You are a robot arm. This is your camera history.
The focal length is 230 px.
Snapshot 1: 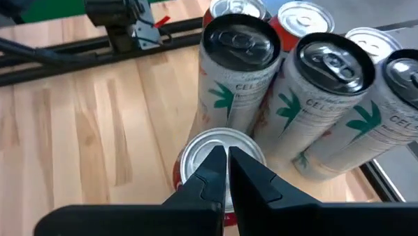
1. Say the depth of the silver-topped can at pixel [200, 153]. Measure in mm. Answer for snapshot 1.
148 mm
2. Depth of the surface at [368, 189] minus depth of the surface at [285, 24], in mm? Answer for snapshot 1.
196 mm
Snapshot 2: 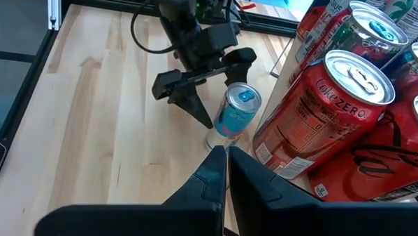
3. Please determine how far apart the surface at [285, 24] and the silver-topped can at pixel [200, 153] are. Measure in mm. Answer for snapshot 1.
154 mm
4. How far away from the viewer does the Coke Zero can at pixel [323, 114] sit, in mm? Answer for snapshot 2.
160 mm
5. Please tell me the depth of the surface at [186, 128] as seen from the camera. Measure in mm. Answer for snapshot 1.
452 mm
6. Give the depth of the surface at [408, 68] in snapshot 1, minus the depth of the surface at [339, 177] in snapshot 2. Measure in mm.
-45 mm
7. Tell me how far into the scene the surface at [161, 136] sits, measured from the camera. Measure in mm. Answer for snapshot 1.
441 mm
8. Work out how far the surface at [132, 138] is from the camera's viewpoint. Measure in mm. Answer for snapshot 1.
436 mm
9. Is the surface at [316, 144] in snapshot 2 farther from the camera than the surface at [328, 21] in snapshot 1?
no
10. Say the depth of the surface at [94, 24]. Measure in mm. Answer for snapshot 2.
530 mm
